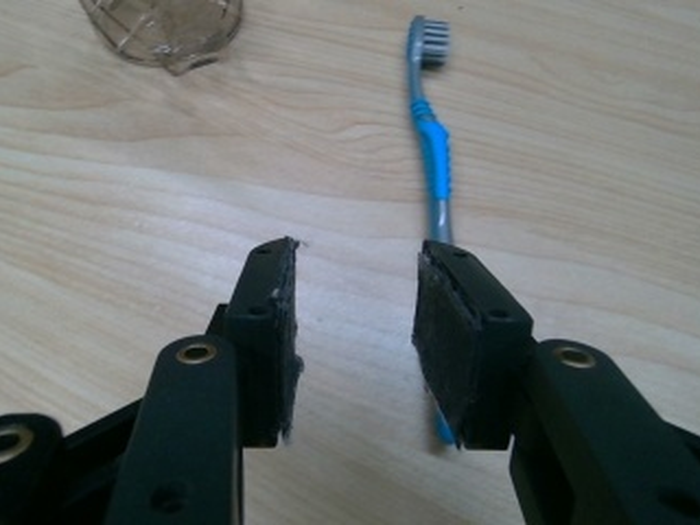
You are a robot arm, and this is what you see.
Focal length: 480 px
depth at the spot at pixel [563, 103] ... 20.7 centimetres
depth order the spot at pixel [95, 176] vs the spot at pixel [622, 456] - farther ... the spot at pixel [95, 176]
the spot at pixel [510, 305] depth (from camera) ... 7.8 centimetres
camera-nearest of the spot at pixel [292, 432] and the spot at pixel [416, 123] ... the spot at pixel [292, 432]
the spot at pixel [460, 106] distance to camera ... 20.3 centimetres
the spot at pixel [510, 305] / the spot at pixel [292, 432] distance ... 8.4 centimetres
